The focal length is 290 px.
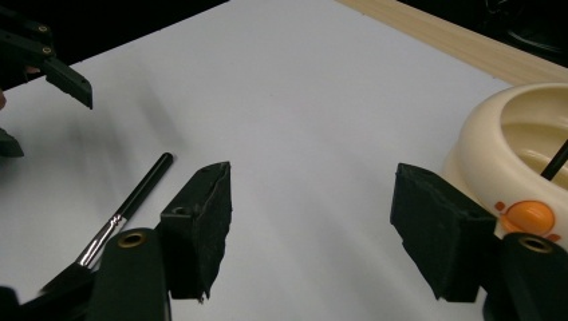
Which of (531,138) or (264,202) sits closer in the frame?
(531,138)

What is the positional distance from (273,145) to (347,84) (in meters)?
0.116

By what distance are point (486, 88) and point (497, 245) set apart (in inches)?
11.82

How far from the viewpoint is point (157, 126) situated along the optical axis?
33.4 cm

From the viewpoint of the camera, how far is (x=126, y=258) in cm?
6.0

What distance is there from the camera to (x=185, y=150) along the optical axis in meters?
0.305

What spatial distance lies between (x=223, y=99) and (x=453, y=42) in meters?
0.319

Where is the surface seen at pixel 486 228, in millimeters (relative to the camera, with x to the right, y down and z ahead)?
(46, 15, 66)

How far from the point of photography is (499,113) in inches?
6.00

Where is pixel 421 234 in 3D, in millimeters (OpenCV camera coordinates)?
(39, 21, 83)

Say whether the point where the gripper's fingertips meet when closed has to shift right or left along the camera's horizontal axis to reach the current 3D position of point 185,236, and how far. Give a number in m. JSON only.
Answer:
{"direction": "left", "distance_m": 0.032}

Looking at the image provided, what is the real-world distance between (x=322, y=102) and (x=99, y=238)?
24.8 cm

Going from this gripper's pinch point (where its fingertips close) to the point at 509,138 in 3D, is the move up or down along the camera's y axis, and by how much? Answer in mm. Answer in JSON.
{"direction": "up", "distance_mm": 21}

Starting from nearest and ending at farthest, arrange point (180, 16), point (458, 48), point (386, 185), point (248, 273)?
point (248, 273)
point (386, 185)
point (458, 48)
point (180, 16)

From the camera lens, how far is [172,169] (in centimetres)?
29.2

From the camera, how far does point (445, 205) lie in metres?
0.073

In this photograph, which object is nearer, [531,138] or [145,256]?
[145,256]

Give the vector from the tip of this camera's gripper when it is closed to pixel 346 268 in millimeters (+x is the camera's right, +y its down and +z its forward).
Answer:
(37, 72, 98)

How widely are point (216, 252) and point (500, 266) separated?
0.223 ft

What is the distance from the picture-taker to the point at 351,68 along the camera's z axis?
0.350 metres

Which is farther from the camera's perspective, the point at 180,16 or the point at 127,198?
the point at 180,16

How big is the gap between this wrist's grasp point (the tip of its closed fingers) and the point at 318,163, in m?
0.160

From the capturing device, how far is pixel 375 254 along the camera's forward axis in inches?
8.38

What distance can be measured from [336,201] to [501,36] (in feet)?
5.398

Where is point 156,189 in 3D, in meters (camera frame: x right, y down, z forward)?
(-0.123, 0.028, 0.279)

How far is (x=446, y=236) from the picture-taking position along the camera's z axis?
0.234ft

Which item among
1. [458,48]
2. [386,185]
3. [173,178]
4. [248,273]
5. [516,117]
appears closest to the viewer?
[516,117]
